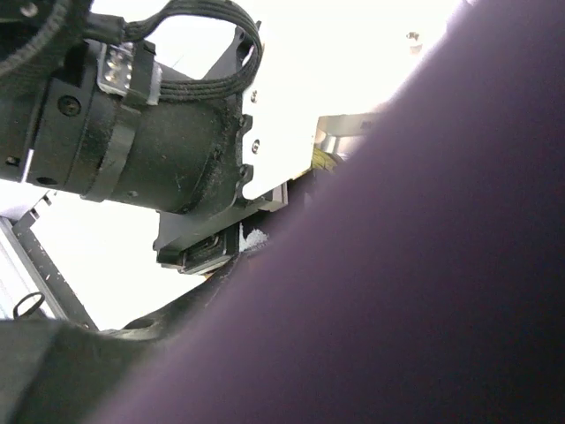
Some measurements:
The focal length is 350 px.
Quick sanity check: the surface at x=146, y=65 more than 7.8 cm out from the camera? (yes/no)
yes
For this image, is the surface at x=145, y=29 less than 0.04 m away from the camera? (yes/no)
no
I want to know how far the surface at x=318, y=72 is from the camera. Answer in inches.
Close to 3.7 in.
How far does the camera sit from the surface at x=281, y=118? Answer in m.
I'd say 0.107 m.
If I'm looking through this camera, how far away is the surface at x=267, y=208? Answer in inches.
Somewhere near 4.7 in.
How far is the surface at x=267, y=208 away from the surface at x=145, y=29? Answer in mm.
That's roughly 69 mm.
